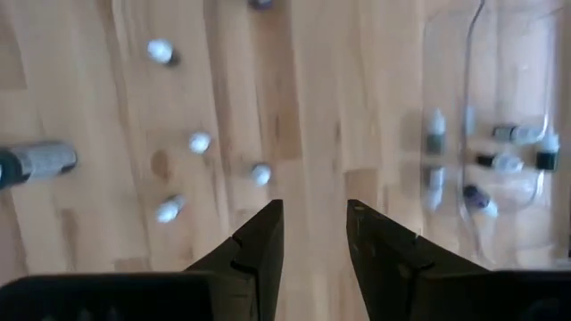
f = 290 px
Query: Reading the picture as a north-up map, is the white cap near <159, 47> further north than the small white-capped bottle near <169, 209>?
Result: yes
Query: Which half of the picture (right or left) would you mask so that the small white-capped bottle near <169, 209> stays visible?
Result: right
